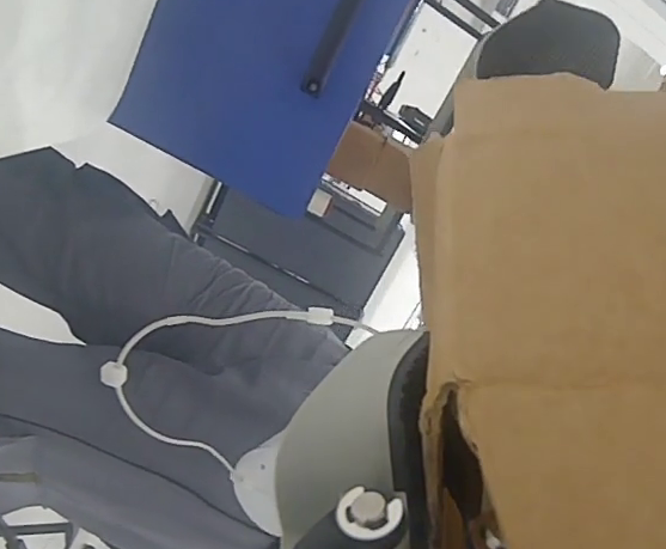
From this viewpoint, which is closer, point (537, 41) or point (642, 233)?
point (642, 233)

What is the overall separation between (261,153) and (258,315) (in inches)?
9.78

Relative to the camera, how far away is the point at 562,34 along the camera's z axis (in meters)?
0.23

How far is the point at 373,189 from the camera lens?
0.93 meters

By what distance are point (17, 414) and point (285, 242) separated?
2600 mm

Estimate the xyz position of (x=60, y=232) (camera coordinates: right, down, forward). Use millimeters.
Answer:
(-372, -53, 884)

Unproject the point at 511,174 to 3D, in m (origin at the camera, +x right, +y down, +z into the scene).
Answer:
(0.035, -0.020, 0.113)

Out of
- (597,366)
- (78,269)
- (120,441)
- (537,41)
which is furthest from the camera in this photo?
(78,269)

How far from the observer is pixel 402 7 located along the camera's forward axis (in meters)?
0.66

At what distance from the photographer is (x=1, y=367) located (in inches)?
31.13

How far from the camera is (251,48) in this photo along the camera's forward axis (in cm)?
66.7

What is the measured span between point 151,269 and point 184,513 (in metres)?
0.34

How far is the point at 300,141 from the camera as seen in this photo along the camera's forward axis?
71.0cm

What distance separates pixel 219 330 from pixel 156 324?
83 millimetres

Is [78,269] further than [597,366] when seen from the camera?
Yes

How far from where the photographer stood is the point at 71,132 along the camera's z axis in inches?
20.67

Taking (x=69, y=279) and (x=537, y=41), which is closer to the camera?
(x=537, y=41)

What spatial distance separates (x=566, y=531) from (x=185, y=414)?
0.76m

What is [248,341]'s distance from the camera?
853mm

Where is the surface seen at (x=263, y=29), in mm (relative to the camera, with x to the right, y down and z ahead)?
(-68, -248, 661)

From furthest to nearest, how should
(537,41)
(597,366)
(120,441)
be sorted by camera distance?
1. (120,441)
2. (537,41)
3. (597,366)

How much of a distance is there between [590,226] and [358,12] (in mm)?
617

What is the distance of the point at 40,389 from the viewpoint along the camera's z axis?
77.3 cm
